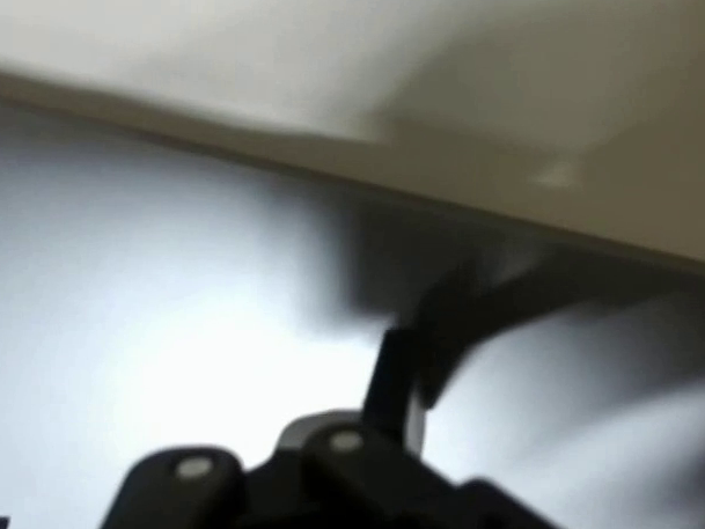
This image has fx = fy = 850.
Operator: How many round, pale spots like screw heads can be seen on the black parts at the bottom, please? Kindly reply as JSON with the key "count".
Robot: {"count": 2}
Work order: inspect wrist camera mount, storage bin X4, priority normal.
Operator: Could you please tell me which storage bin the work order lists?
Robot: Bin X4
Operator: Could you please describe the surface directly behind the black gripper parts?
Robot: It is a smooth, silvery-grey surface with a bright glare and dark shadows or reflections.
Operator: Distance of the spot @ (134, 254) from the lens?
Robot: 16.9 cm
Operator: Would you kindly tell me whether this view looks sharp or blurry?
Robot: Blurry
